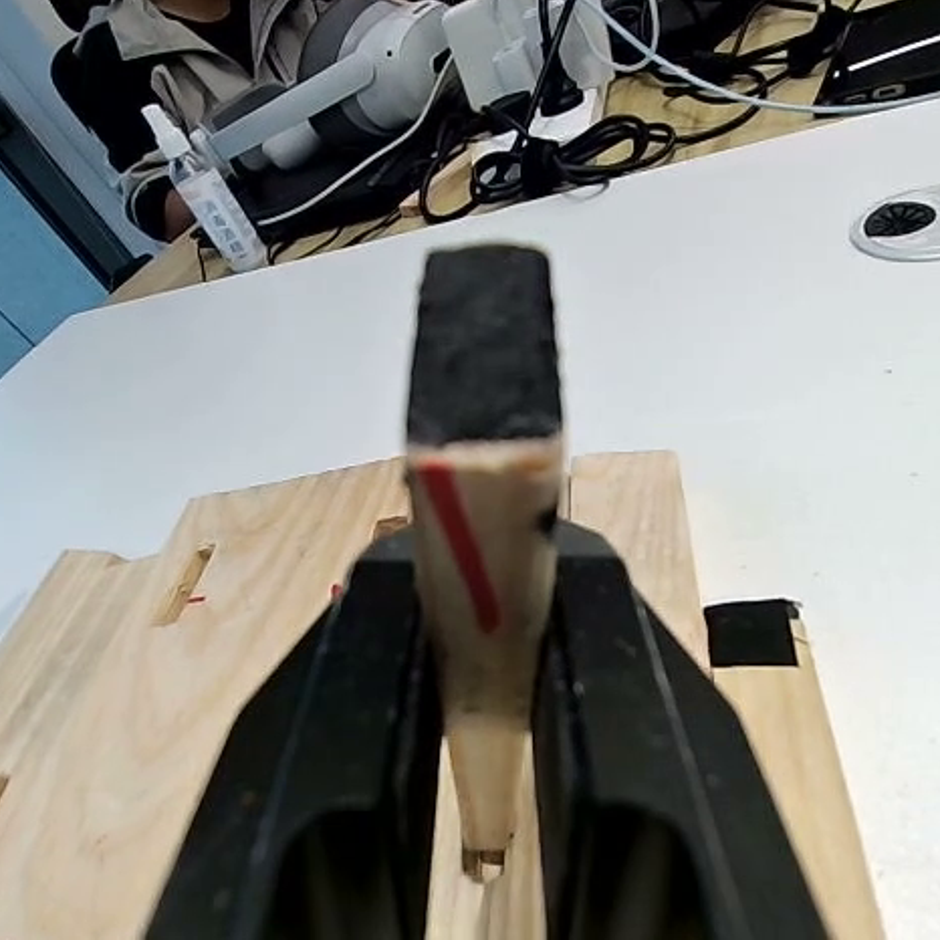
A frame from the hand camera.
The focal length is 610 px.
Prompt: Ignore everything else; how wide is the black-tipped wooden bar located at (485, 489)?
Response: Approx. 1.4 cm.

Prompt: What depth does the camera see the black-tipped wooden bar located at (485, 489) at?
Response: Approx. 5.6 cm.

